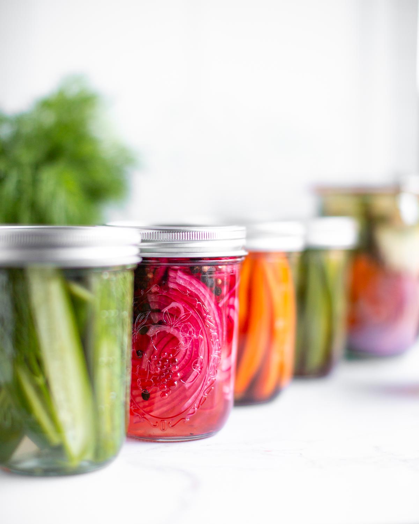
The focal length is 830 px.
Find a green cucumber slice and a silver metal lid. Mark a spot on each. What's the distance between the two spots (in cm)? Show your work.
Green cucumber slice: pixel (63, 360), depth ≈ 42.5 cm
Silver metal lid: pixel (190, 240), depth ≈ 47.4 cm
Offset in the image plane ≈ 8.9 cm
Depth offset = 47.4 − 42.5 = 4.9 cm
Distance = √(offset in the image plane² + depth offset²) = √(8.9² + 4.9²) = 10.2 cm
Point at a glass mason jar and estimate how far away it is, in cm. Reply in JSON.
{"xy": [185, 331], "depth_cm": 47.8}
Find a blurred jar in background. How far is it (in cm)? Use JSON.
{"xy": [267, 311], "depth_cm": 55.1}
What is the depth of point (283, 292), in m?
0.565
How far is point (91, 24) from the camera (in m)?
0.811
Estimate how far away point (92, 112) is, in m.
0.682
